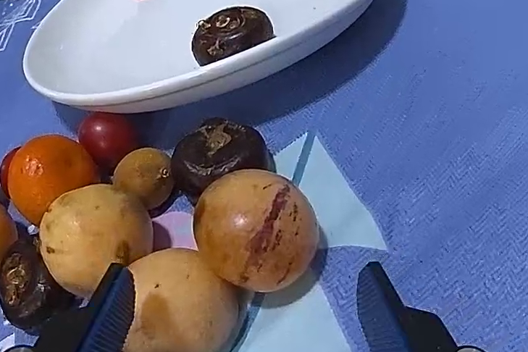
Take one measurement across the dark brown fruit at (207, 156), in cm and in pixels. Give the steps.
Physical size ≈ 4.0 cm
Endpoints: (172, 173), (259, 134)
Size in the image = sqrt((259 - 172)^2 + (173 - 134)^2) = 95 px
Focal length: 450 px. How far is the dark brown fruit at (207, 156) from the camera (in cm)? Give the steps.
Distance = focal length * physical size / size in the image = 450 * 4.0 / 95 = 18.9 cm
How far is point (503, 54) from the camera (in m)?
0.20
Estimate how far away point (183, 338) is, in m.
0.13
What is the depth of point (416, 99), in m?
0.20
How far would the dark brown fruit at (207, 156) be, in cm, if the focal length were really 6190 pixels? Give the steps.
Distance = focal length * physical size / size in the image = 6190 * 4.0 / 95 = 260.6 cm
